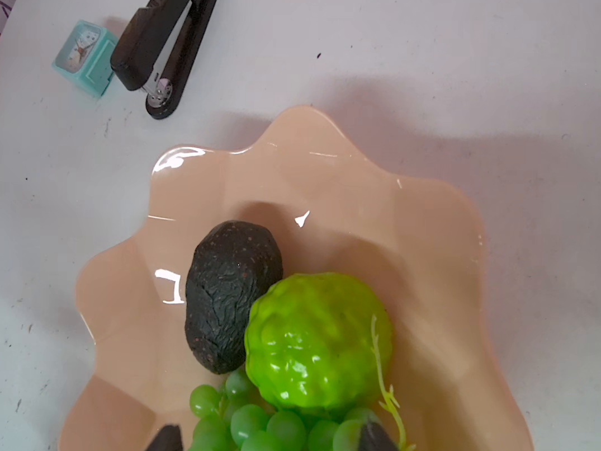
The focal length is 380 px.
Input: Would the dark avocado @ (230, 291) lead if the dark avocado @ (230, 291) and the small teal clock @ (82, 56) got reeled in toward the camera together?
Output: yes
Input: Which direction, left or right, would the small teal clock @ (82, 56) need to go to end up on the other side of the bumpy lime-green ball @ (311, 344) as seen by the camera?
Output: right
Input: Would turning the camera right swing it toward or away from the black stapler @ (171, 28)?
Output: away from
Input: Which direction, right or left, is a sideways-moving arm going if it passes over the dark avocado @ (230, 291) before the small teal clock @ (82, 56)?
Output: left
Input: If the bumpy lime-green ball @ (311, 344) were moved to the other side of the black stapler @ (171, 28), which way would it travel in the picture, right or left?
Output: left
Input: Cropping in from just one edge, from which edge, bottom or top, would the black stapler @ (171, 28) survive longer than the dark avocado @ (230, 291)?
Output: bottom
